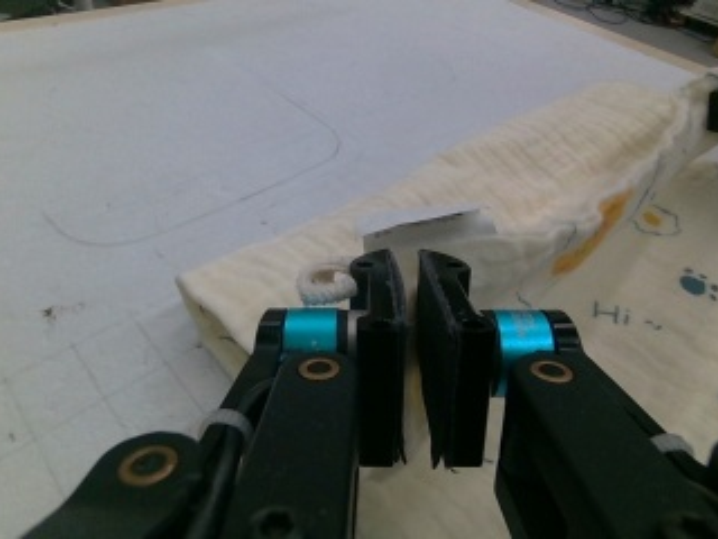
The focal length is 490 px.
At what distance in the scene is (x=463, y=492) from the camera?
13.8cm

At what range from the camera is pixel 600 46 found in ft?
1.412

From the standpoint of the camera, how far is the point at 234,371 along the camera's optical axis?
0.496ft

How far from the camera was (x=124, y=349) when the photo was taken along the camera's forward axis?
158 millimetres

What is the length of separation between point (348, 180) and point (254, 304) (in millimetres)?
103

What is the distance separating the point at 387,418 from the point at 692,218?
0.801 feet

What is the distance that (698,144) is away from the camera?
0.244m

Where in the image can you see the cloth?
(555, 192)

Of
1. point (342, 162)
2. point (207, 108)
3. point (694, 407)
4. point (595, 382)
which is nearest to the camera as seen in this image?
point (595, 382)

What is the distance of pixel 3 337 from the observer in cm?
15.5

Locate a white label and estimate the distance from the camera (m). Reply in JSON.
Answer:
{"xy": [420, 225], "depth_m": 0.138}

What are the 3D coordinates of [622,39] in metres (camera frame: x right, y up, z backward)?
(0.247, 0.216, -0.454)

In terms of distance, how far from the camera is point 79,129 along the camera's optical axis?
9.53 inches

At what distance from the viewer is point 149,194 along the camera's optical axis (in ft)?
0.701

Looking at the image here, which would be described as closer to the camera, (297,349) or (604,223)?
(297,349)

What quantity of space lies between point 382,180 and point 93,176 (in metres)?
0.133

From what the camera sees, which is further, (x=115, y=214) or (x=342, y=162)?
(x=342, y=162)

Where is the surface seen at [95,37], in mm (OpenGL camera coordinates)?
(-175, 154, -320)

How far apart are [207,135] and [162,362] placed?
13.8 centimetres
